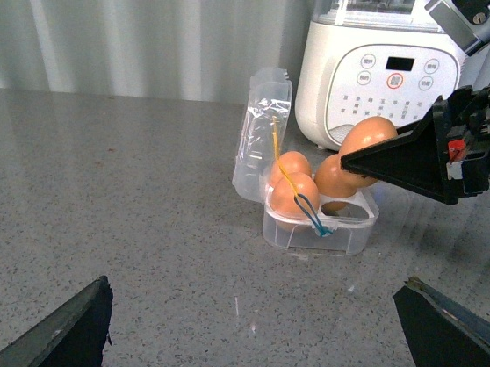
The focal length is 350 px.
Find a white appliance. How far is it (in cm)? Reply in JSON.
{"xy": [379, 59], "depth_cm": 41.6}
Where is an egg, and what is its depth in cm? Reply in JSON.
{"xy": [376, 129], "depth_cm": 27.9}
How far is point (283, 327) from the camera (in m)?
0.240
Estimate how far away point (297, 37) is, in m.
0.663
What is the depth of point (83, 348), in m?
0.083
